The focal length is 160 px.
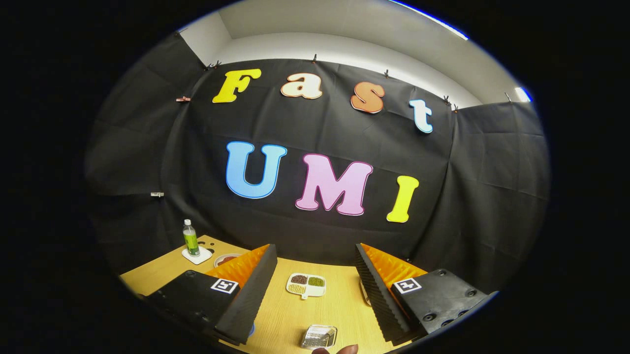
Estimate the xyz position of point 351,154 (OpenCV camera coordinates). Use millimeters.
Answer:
(152, -160, 741)

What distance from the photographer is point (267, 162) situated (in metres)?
0.740

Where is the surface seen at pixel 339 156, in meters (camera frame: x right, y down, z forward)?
(0.096, -0.145, 0.741)

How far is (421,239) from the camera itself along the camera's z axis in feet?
2.667

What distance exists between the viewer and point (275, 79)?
2.239ft

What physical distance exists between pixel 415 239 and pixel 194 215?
140.3cm

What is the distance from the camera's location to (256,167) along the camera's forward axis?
2.443 feet

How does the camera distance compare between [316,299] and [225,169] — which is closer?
[316,299]

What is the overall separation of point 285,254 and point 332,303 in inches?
17.48

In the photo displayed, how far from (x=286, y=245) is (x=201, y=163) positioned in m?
0.718

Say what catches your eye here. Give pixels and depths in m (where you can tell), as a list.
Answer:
- wire cutlery holder (319, 337)
- person (353, 350)
- small plate (225, 259)
- worktop (339, 304)
- small divided dish (306, 284): 0.543 m
- white coaster (196, 255): 0.533 m

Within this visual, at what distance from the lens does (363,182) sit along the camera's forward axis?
0.756 m

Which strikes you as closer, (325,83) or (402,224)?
(325,83)

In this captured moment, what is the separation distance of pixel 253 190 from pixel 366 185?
55.7 cm

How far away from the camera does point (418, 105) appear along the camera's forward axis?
72.5 cm

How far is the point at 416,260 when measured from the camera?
823mm

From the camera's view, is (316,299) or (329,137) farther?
(329,137)

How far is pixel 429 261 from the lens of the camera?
744 mm
